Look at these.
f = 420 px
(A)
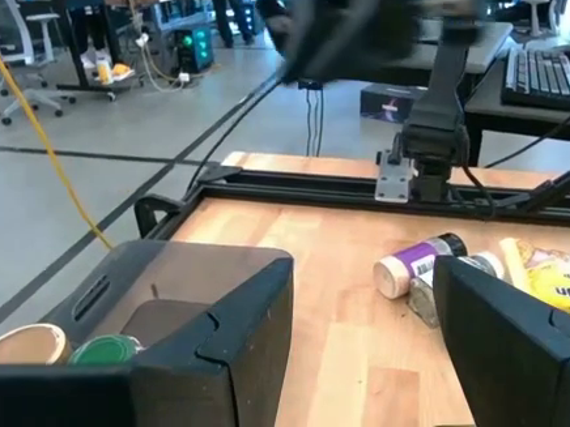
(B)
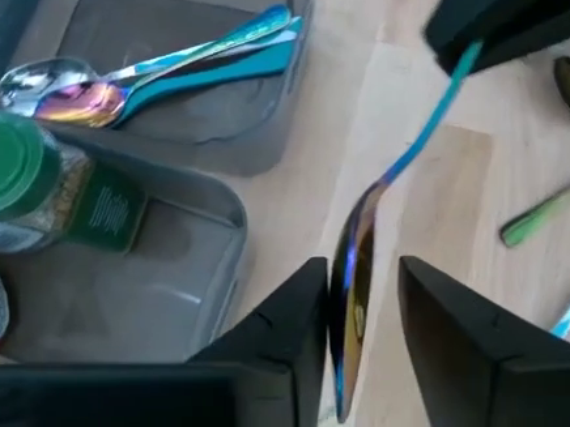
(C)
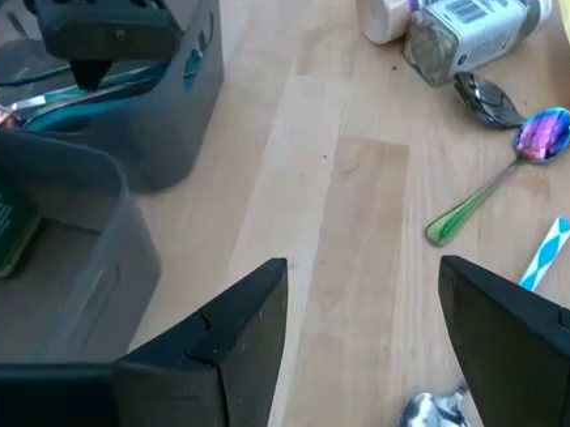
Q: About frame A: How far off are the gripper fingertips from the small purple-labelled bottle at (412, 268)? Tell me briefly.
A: The small purple-labelled bottle at (412, 268) is 379 millimetres away.
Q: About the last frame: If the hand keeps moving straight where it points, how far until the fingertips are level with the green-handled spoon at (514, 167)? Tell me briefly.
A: 172 millimetres more.
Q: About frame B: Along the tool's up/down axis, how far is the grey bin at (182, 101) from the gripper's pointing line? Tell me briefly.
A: Looks like 18 millimetres up.
